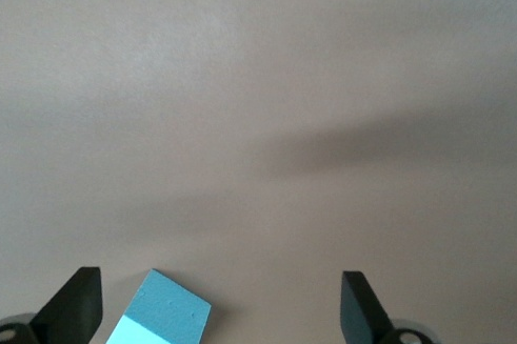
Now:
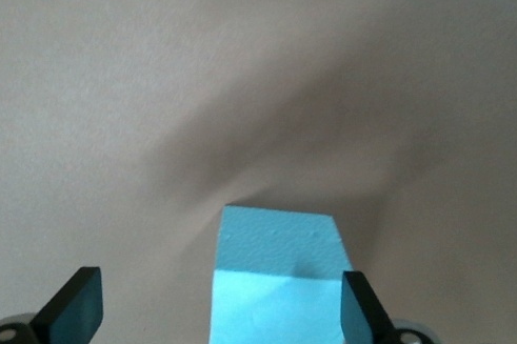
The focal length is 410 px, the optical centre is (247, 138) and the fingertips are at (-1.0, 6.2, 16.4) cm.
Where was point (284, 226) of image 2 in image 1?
[178, 301]
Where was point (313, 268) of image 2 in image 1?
[176, 338]
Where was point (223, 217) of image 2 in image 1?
[147, 278]
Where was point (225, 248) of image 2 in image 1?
[136, 302]
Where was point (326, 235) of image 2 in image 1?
[199, 318]
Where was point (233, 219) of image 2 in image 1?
[151, 282]
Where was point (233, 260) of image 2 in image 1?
[136, 312]
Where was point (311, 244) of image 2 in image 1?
[185, 321]
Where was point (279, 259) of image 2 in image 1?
[162, 323]
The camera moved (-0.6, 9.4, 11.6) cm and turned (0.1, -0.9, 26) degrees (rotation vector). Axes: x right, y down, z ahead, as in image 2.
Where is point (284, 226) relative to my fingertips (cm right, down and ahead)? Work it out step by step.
In image 1: (178, 301)
Lens distortion: small
Without the rotation = (178, 301) rotated by (-0.1, 0.9, -26) degrees = (263, 314)
Disparity in y = 314 - 226 = 88 px
Pixels from centre = 314 - 138 = 176 px
Depth = (focal length * move down - pixels from centre * move ahead) / disparity = (410 * 9.4 - 176 * 11.6) / 88 = (3854 - 2041.6) / 88 = 1812.4 / 88 = 20.6 cm
Right of the camera = (x - centre x) * depth / focal length = (284 - 247) * 20.6 / 410 = 1.9 cm
Down from the camera = (y - centre y) * depth / focal length = (226 - 138) * 20.6 / 410 = 4.4 cm
From the fingertips = (right, down, depth) - fingertips = (1.9, 4.4, 20.6) - (-1.0, 6.2, 16.4) = (2.9, -1.8, 4.2) cm
Is that point where the fingertips would close? no
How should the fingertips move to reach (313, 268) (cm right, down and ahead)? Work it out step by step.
In image 1: (176, 338)
Lens distortion: small
Without the rotation = (176, 338) rotated by (-0.1, 0.9, -26) degrees = (277, 348)
Disparity in y = 348 - 268 = 80 px
Pixels from centre = 348 - 138 = 210 px
Depth = (focal length * move down - pixels from centre * move ahead) / disparity = (410 * 9.4 - 210 * 11.6) / 80 = (3854 - 2436) / 80 = 1418 / 80 = 17.7 cm
Right of the camera = (x - centre x) * depth / focal length = (313 - 247) * 17.7 / 410 = 2.8 cm
Down from the camera = (y - centre y) * depth / focal length = (268 - 138) * 17.7 / 410 = 5.6 cm
From the fingertips = (right, down, depth) - fingertips = (2.8, 5.6, 17.7) - (-1.0, 6.2, 16.4) = (3.8, -0.6, 1.3) cm
Is that point where the fingertips would close? maybe
